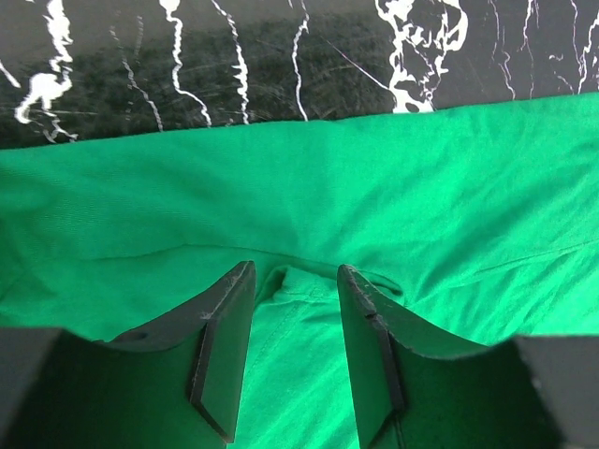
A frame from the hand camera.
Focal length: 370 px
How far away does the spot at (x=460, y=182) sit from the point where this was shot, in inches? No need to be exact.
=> 8 inches
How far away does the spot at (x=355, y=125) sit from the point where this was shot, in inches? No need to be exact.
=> 7 inches
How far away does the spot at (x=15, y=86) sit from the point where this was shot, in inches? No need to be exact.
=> 5 inches
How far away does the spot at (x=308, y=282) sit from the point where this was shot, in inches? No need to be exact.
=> 7 inches
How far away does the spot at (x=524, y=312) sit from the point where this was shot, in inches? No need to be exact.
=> 11 inches
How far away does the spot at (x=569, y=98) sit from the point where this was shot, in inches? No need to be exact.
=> 9 inches
